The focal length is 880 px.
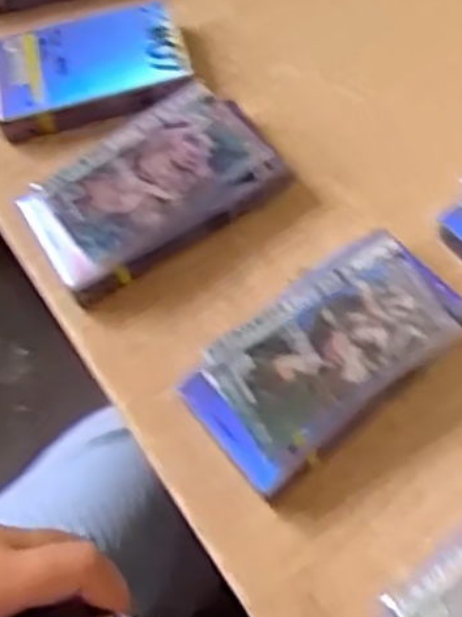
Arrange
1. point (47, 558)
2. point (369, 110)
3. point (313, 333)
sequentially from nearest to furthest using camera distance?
1. point (47, 558)
2. point (313, 333)
3. point (369, 110)

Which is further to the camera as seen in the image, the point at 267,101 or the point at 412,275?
the point at 267,101

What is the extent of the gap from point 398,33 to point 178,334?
0.223 meters

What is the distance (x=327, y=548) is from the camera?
0.390 metres

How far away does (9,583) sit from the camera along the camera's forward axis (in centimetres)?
35.0

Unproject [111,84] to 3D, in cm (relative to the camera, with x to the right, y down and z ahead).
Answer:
(-6.7, -12.6, 48.6)

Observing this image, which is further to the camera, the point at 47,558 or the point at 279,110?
the point at 279,110

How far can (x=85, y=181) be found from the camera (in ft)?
1.421

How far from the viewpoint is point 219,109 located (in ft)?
1.476

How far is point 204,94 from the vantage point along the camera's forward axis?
1.479 feet

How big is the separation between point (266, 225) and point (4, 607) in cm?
20.7

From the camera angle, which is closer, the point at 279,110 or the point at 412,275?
the point at 412,275

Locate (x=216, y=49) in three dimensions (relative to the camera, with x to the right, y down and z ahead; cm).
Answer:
(-0.9, -15.3, 50.8)

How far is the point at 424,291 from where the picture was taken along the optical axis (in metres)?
0.399

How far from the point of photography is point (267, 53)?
0.499 metres

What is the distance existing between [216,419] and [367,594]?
0.092 metres

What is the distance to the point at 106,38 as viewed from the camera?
49.2cm

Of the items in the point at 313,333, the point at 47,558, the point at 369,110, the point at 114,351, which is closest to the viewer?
the point at 47,558

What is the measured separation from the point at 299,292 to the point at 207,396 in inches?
2.36

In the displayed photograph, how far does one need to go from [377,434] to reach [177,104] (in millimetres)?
192

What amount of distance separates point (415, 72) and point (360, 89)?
3.3 centimetres

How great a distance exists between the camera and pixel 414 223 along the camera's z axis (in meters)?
0.446

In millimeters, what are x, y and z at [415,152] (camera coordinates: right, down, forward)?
(99, -83, 462)
